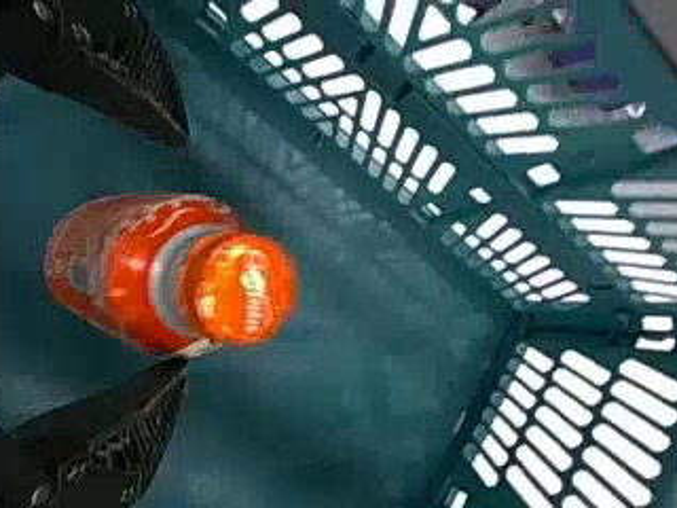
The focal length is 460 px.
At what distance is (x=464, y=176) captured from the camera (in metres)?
0.245

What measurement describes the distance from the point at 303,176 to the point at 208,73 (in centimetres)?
8.6

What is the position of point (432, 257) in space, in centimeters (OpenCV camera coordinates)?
(7.0, 0.2, 33.5)

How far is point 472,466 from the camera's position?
0.298 m

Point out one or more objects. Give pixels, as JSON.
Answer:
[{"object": "bottle", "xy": [144, 271]}]

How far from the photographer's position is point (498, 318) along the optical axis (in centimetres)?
35.3

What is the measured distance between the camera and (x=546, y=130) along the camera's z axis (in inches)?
7.22

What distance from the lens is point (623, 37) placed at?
0.436 ft

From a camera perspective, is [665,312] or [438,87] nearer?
[438,87]

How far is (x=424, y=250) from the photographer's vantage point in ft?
1.093

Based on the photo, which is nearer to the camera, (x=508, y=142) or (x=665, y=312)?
(x=508, y=142)

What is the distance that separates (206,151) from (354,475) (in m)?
0.229

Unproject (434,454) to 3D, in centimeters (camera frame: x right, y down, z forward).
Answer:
(7.0, 14.4, 32.6)

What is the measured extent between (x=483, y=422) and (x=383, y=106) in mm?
225

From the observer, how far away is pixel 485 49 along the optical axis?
6.59 inches

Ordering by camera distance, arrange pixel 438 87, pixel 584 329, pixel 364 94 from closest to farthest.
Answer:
pixel 438 87, pixel 364 94, pixel 584 329

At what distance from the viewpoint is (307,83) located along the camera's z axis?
0.841 ft

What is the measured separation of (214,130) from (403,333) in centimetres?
18.4
